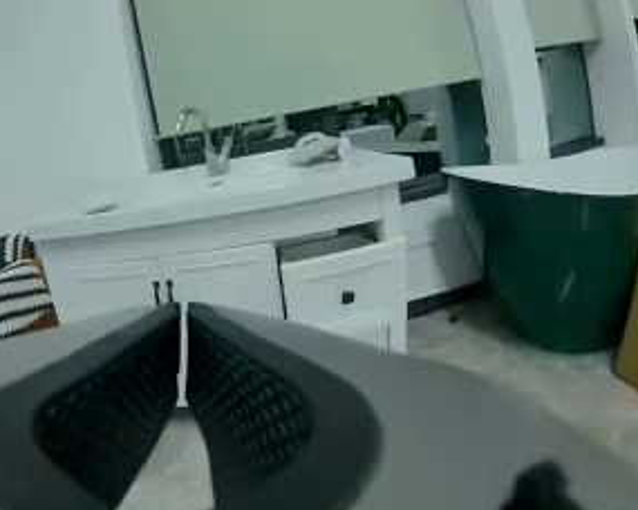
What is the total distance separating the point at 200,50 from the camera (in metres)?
1.215

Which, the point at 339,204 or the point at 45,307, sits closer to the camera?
the point at 339,204

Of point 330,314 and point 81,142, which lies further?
point 81,142

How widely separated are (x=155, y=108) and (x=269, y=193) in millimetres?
882

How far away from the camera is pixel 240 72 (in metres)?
1.298

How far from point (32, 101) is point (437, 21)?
6.309ft

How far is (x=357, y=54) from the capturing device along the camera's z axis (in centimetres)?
139.7

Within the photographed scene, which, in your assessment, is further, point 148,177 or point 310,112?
point 310,112

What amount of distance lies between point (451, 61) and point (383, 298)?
126.4 centimetres

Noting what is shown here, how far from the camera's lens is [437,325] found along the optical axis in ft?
5.258

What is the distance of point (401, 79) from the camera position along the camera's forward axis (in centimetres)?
148.8

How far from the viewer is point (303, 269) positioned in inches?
31.36

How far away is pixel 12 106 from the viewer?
92.0 cm

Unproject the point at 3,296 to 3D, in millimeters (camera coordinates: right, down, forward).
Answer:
(-1080, 244, 905)

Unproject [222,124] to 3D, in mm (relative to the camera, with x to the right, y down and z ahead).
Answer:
(-398, -561, 1364)

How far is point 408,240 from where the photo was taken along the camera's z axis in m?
1.528

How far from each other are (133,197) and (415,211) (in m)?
1.230

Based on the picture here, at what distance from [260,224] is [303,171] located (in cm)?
32.3

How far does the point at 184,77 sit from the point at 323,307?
3.655ft

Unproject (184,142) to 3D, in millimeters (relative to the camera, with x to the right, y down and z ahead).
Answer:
(-638, -538, 1505)

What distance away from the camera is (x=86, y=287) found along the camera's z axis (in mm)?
826
